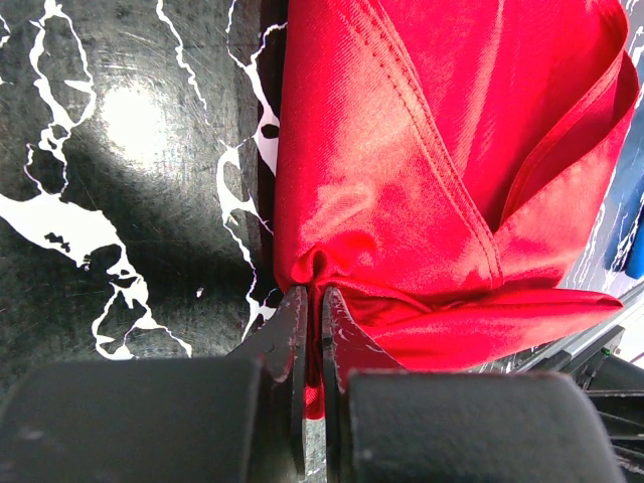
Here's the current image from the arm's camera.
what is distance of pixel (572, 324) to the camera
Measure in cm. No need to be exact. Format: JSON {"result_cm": 23}
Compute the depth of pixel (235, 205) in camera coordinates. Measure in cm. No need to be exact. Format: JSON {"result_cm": 13}
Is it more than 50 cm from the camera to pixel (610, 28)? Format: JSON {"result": false}
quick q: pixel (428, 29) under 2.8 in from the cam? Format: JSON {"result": false}
